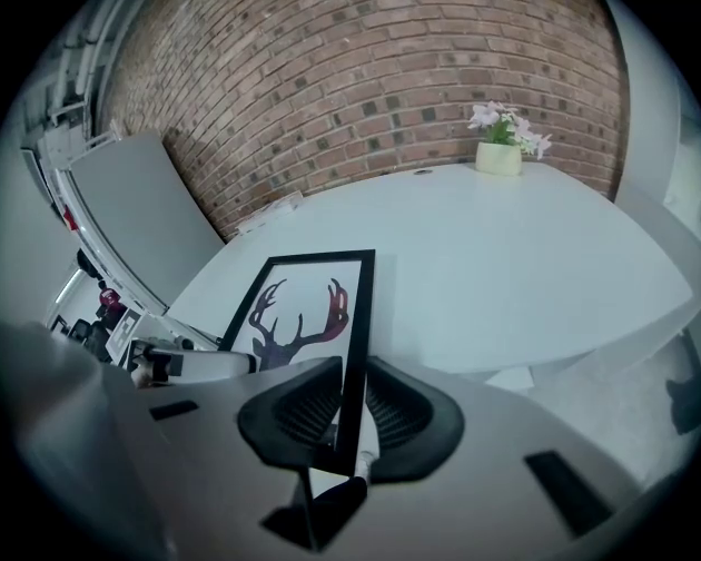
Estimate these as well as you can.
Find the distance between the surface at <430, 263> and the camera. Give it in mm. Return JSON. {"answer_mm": 182}
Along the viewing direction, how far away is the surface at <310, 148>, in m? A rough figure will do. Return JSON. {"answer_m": 0.51}
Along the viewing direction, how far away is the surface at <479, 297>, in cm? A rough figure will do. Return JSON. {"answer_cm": 13}
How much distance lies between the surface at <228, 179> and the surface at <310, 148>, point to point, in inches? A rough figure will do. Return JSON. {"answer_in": 19}
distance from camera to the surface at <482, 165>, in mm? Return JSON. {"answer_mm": 320}
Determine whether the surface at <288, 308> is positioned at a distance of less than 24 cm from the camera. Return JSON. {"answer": true}
